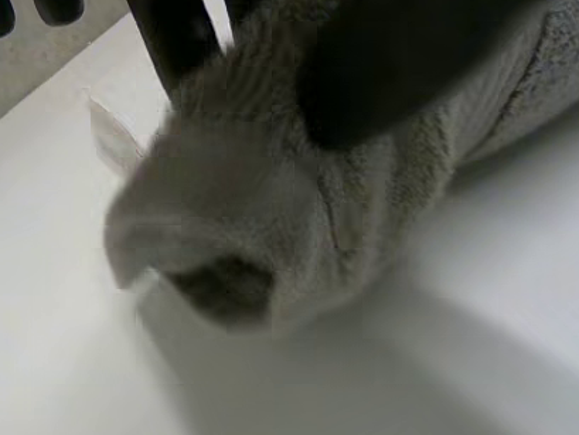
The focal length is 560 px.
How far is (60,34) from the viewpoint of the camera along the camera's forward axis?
0.631 metres

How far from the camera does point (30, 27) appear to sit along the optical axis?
60.9cm

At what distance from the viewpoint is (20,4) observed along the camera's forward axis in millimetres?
593

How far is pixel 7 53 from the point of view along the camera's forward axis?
0.605 m

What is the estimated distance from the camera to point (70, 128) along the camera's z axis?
0.479 meters
